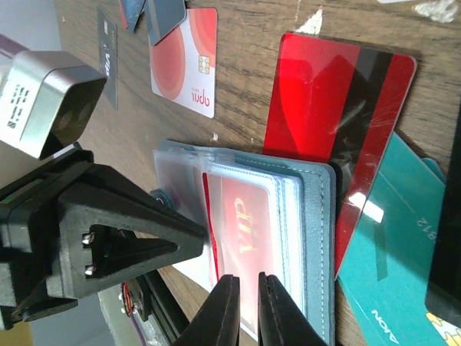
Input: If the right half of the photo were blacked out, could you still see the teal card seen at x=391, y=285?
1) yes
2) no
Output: 2
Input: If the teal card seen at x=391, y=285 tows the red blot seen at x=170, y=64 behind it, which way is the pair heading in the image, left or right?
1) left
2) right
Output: 2
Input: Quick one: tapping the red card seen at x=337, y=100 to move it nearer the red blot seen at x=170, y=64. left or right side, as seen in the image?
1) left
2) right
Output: 2
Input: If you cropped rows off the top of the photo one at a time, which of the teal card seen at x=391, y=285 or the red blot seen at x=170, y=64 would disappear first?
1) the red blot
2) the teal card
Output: 1
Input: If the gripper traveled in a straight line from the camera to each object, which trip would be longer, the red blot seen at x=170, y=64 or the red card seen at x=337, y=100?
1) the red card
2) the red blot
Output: 2
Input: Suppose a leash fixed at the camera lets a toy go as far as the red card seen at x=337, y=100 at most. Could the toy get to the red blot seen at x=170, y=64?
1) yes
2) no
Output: 2
